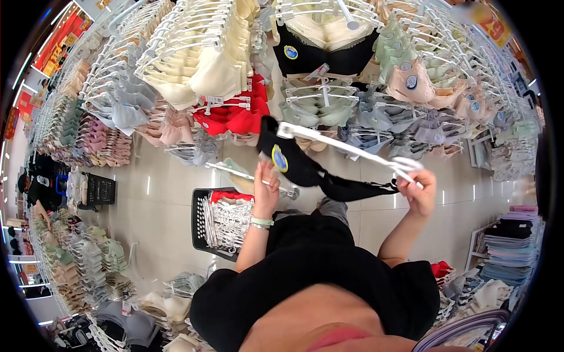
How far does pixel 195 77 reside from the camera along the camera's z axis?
14.92 inches

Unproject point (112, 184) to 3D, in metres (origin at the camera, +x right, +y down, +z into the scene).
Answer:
(-1.863, 0.118, 1.452)

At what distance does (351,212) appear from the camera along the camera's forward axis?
4.384ft

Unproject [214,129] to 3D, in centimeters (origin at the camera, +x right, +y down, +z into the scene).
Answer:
(-26.1, -19.8, 75.3)

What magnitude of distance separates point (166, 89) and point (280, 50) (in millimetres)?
334

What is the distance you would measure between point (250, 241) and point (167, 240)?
5.277ft

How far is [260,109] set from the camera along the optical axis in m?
0.792

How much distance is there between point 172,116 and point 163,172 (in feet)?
3.516

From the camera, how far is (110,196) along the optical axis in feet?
4.669

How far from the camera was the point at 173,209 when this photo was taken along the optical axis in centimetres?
154.8

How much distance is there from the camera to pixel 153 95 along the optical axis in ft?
1.848

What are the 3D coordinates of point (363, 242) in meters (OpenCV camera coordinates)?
(0.767, 0.585, 1.329)

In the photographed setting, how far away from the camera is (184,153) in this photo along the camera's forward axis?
1.106m

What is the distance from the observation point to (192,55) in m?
0.438

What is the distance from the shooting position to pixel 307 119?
700mm

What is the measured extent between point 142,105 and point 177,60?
240mm

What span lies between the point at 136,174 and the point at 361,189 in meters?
2.029

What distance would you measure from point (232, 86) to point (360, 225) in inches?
54.26
